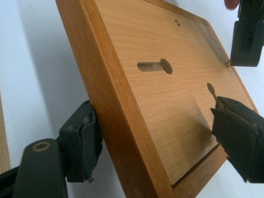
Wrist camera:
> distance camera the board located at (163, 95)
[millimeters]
Approx. 85 millimeters
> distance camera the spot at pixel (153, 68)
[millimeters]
Approx. 91 millimeters
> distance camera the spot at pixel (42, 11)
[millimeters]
Approx. 132 millimeters
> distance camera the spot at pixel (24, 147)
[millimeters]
Approx. 99 millimeters
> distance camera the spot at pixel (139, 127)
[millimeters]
Approx. 65 millimeters
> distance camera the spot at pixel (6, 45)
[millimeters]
Approx. 113 millimeters
